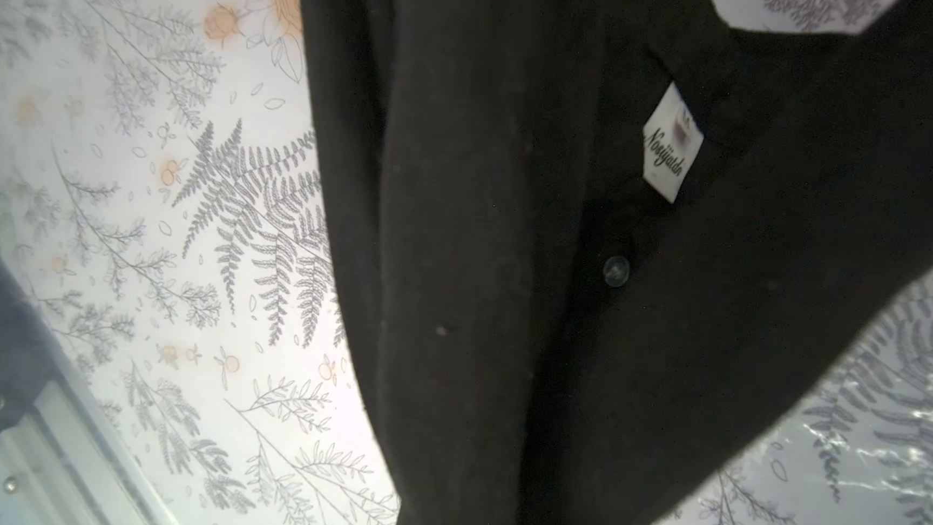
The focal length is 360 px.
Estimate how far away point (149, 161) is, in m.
0.21
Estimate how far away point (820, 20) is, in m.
0.14
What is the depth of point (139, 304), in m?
0.21
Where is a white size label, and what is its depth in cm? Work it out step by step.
Pixel: (678, 159)
Opposite edges: (643, 128), (696, 154)
Size in the image = √((696 - 643)² + (154 - 128)²) = 59 px
Actual size ≈ 2.4 cm
Distance from the camera = focal length × actual size / size in the image = 360 × 2.4 / 59 = 14.6 cm
